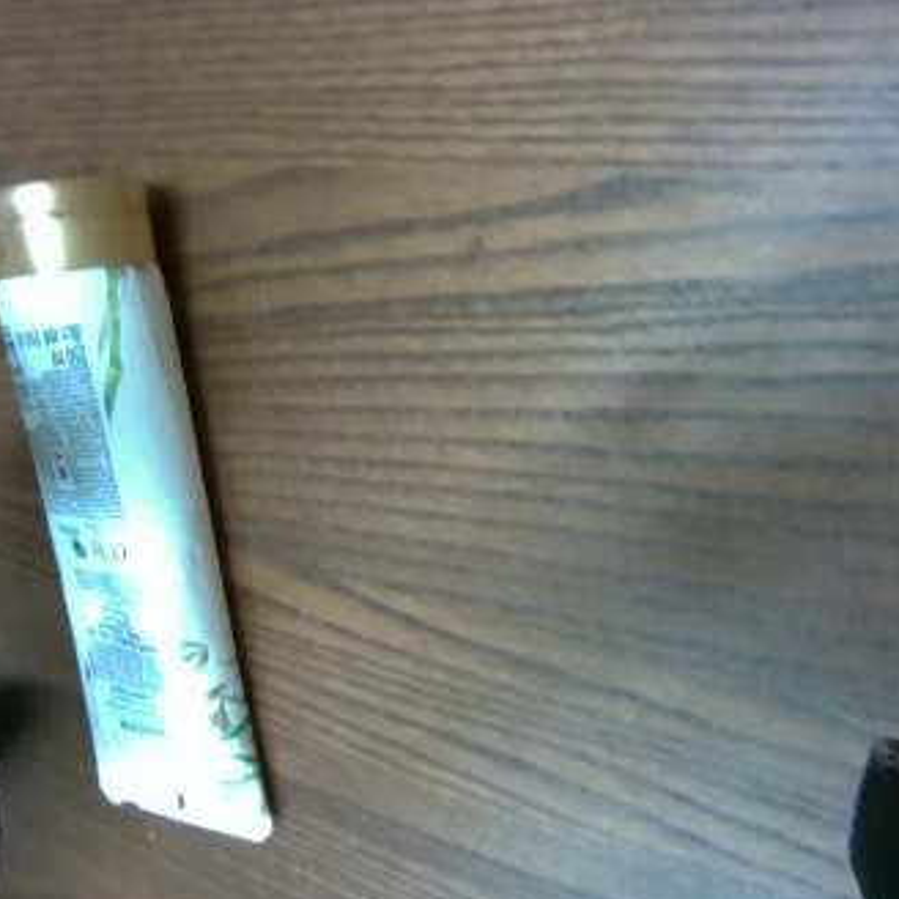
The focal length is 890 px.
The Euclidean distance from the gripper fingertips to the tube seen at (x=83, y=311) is 0.201 meters.
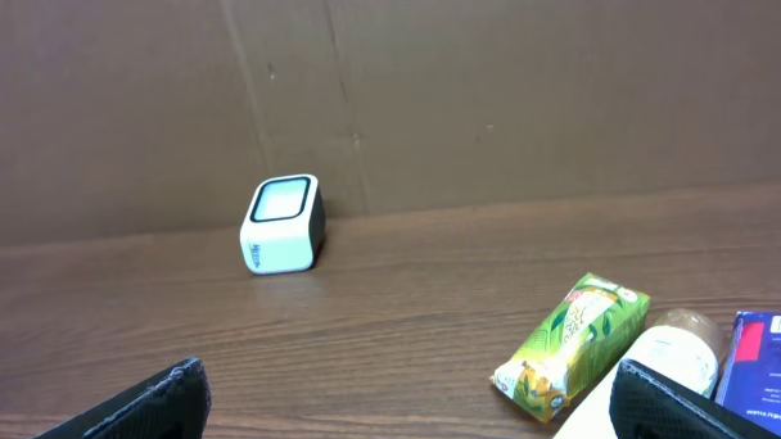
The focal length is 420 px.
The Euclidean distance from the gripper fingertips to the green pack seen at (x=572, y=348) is 0.221 meters.
